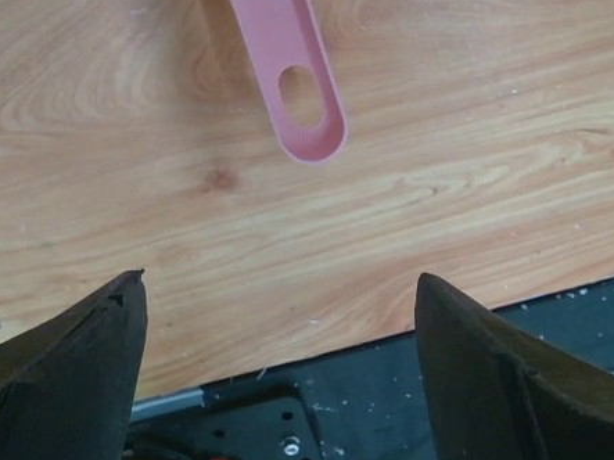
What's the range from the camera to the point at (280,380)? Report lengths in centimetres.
33.5 centimetres
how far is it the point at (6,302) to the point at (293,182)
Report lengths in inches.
6.1 inches
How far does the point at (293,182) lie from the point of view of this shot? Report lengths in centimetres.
27.6 centimetres
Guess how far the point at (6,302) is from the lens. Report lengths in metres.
0.293 metres
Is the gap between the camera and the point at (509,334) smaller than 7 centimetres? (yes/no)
no
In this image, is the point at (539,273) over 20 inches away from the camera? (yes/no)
no
